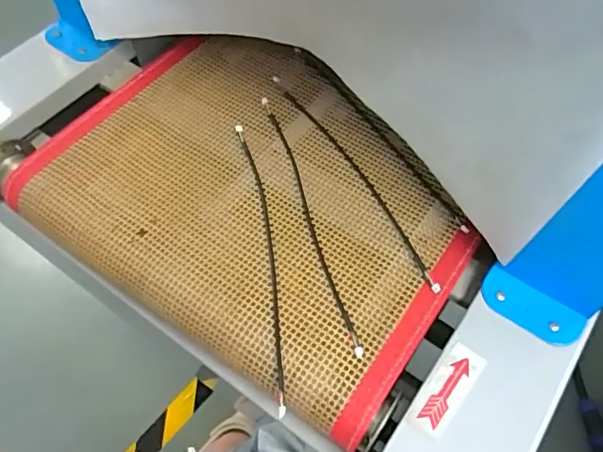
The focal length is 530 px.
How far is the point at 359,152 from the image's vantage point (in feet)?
1.709

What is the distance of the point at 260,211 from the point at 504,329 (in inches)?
8.96

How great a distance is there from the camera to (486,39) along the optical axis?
318 mm

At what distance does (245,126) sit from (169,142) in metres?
0.077

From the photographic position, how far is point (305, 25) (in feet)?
1.528

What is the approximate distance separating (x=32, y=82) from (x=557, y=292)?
1.817 feet

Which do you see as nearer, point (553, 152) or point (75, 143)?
point (553, 152)

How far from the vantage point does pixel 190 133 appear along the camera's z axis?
0.528m

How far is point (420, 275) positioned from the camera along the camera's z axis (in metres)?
0.436

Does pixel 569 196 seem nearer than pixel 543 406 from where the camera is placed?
Yes

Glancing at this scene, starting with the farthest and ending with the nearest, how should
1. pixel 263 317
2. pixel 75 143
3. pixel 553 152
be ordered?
1. pixel 75 143
2. pixel 263 317
3. pixel 553 152

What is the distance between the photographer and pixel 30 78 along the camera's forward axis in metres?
0.573

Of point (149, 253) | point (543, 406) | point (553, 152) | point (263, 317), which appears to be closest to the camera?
point (553, 152)

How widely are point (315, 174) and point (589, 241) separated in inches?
9.64

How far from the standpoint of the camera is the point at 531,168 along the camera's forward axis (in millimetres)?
340

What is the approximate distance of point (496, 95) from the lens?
1.129 feet

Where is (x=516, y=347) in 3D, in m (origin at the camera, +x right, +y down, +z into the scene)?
(0.160, 0.091, 0.390)

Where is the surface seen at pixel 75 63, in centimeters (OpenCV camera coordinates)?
(-24.3, -17.5, 57.2)

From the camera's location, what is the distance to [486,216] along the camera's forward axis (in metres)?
0.406

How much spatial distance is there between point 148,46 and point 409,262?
0.396m

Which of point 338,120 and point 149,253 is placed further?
point 338,120

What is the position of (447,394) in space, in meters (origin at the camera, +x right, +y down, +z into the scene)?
(0.104, 0.120, 0.372)

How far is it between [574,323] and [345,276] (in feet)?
0.584
